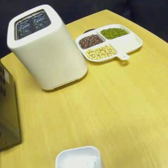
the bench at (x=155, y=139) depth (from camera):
11.6 in
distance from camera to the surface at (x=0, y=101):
13.8 in
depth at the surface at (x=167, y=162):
10.3 in
